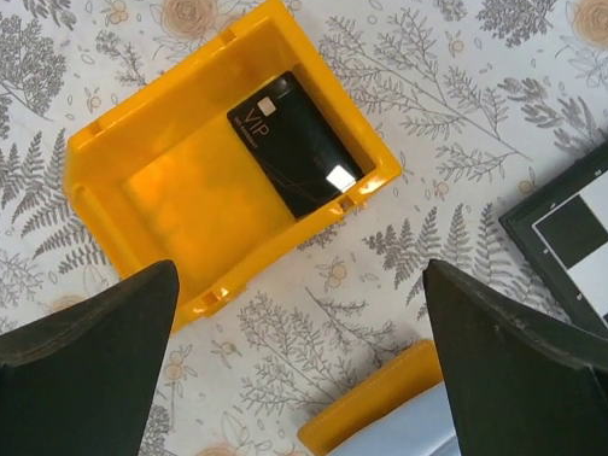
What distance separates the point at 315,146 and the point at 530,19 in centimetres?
17.4

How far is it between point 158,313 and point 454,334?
0.262 ft

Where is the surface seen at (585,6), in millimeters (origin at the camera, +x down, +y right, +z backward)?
(-153, 194, -317)

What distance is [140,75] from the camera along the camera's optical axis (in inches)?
13.16

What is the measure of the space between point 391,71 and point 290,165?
3.82 inches

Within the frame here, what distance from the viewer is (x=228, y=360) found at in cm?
33.1

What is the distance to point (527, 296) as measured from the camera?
0.32 meters

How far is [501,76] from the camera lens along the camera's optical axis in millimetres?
320

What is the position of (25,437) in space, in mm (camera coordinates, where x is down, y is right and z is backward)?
(31, -42, -71)

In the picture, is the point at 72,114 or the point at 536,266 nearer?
the point at 536,266

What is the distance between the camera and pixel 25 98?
13.35 inches

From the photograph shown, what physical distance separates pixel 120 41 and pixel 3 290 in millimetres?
198

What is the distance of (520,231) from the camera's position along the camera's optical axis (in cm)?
30.0

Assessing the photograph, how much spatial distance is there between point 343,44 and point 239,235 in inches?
6.00

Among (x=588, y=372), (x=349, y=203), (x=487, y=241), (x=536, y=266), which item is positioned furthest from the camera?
(x=487, y=241)

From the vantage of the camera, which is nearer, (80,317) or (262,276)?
(80,317)

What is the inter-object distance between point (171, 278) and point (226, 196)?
0.625 feet

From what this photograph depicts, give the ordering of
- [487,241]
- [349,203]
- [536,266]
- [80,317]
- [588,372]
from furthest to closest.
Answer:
[487,241] > [536,266] > [349,203] > [80,317] > [588,372]

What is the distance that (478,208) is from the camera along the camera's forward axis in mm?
322

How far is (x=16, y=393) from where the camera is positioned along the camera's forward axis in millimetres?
69

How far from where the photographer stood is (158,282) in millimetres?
131

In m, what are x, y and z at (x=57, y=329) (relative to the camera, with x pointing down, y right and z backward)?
(0.019, -0.047, -0.090)

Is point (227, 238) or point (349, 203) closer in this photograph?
point (349, 203)
